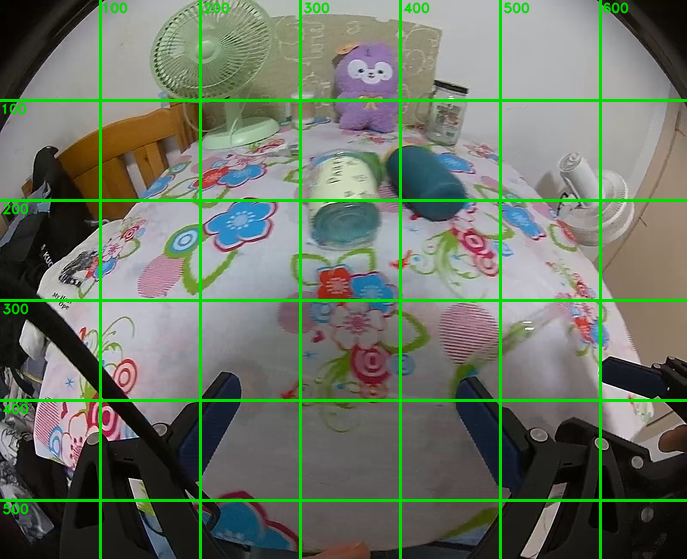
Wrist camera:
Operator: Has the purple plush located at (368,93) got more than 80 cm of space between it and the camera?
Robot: no
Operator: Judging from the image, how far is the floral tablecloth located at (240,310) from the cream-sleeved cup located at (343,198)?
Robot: Straight line: 12.0 cm.
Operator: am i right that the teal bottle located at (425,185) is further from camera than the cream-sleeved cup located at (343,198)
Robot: yes
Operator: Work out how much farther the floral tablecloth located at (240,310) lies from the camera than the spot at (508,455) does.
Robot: Approximately 13.8 cm.
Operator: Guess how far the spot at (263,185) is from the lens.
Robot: Roughly 31.6 cm.
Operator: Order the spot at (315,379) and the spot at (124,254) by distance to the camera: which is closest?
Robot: the spot at (315,379)
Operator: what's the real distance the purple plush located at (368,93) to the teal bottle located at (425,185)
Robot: roughly 33.8 cm
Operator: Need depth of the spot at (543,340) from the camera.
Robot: It's 19.1 cm away.
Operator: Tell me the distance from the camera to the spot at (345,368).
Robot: Somewhere near 17.5 cm.
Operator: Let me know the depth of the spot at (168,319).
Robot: 18.9 cm, roughly.
